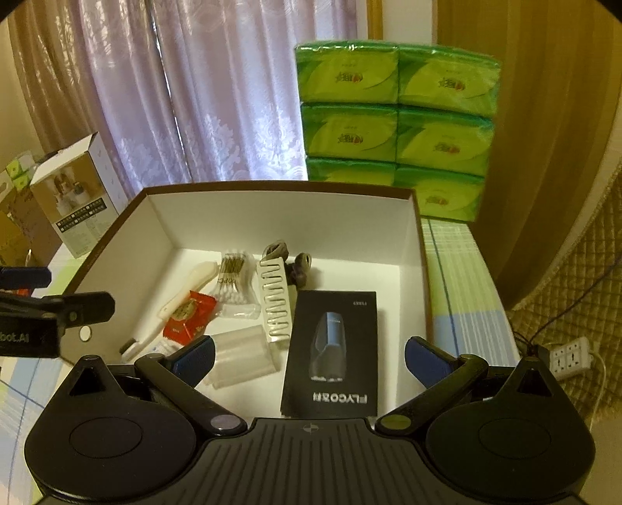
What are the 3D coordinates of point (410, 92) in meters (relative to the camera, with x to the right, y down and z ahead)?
(0.124, -0.219, 0.297)

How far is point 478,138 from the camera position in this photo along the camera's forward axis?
1.000 feet

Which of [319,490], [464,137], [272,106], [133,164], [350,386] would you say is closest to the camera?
[319,490]

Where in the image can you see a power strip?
(572,356)

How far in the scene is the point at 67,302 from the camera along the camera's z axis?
0.391 feet

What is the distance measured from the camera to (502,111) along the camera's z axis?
0.37 metres

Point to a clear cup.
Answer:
[241,356]

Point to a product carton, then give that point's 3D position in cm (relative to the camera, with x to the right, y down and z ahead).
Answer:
(76,198), at (-40.2, -12.1, 36.9)

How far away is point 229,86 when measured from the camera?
1077 mm

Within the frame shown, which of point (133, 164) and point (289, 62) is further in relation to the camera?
point (133, 164)

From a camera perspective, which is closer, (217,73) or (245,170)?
(217,73)

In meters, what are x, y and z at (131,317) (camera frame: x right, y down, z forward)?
(-0.236, 0.065, 0.327)

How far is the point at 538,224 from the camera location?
1.826 feet

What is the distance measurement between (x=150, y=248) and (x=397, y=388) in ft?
1.18

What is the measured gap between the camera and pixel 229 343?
28.5 cm

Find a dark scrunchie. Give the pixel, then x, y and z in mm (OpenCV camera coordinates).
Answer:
(300, 273), at (-11, 5, 324)

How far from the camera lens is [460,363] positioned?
3.56 inches

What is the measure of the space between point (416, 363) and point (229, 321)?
255 mm

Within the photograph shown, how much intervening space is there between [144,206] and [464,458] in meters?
0.41

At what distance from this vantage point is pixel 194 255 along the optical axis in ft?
1.34

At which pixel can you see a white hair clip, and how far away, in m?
(274, 301), 0.290 m

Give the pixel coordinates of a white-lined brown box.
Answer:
[412, 249]

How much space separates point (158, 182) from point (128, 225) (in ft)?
4.22
